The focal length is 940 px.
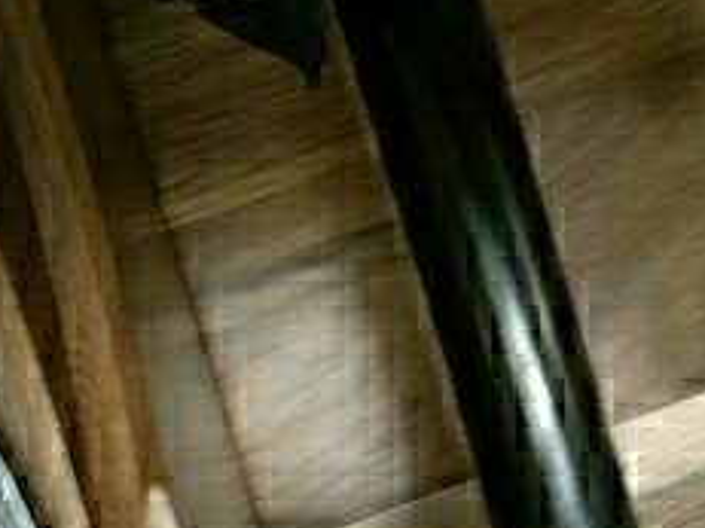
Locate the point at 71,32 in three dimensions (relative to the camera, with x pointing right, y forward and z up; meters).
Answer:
(-0.059, 0.199, 0.049)

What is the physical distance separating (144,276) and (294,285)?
3.1cm

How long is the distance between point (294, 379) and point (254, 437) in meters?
0.01

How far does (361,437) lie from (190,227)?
2.29 inches

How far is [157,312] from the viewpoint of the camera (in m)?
0.20

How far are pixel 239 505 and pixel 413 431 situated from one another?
40 mm

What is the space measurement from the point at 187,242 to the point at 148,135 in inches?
0.95

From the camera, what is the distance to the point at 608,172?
0.21 m

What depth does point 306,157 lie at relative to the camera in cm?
20.3

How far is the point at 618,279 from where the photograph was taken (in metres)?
0.21

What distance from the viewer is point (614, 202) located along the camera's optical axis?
21.0cm

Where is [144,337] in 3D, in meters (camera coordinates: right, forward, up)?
(-0.044, 0.199, -0.015)

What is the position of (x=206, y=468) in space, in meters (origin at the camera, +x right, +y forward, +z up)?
(-0.031, 0.199, -0.043)

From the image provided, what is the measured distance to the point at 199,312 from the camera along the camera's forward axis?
200 mm

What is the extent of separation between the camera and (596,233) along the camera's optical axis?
0.686 ft

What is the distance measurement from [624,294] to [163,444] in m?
0.11

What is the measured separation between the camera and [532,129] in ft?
0.68

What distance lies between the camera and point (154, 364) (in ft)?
0.65
